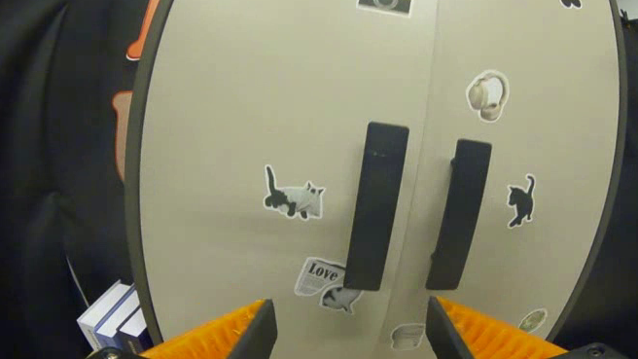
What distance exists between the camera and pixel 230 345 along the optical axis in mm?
102

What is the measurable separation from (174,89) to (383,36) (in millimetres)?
178

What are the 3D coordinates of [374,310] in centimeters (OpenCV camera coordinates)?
(5.0, 14.3, 26.9)

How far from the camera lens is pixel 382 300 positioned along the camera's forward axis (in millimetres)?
266

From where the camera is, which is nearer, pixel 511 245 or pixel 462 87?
pixel 462 87

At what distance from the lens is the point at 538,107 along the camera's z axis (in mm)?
224

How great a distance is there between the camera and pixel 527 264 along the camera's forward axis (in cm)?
25.9

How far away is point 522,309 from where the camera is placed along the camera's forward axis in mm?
273

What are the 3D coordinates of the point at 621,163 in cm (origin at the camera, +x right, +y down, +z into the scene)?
(33.4, -1.2, 22.3)

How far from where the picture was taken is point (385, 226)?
22.1cm

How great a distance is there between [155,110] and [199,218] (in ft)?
0.363

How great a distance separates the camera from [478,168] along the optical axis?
209 millimetres

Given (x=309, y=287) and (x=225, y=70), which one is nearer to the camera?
(x=225, y=70)

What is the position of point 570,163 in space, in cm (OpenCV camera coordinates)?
(24.8, -1.3, 23.5)

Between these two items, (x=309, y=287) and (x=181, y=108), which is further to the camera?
(x=309, y=287)

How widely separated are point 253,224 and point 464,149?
0.179 meters

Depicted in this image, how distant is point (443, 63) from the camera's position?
21.9 cm

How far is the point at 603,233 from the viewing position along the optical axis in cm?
24.4

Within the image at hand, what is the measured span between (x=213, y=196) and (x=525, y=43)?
317mm

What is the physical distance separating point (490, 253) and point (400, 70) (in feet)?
0.676

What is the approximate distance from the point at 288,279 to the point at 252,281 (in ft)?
0.110
